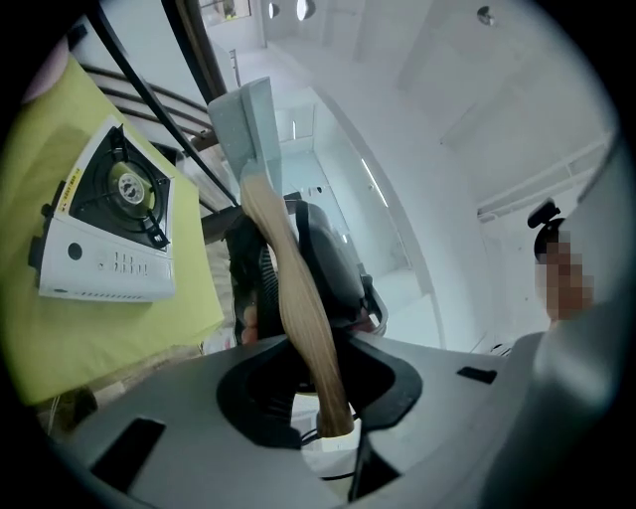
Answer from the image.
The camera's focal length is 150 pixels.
From where the picture was taken, the surface at [367, 245] is about 11.4 feet away.
The surface at [439, 247] sits 4.4 feet from the camera.
Between the surface at [185, 193] and the surface at [433, 293], the one more in the foreground is the surface at [185, 193].
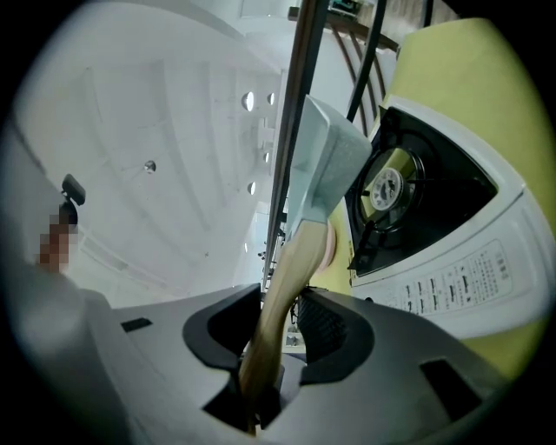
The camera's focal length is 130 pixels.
From where the picture was taken, the surface at [276, 178] is about 2.0 feet away.
The surface at [277, 111] sits 17.5 feet from the camera.
Between the surface at [299, 100] and the surface at [171, 269], the one more in the foreground is the surface at [299, 100].
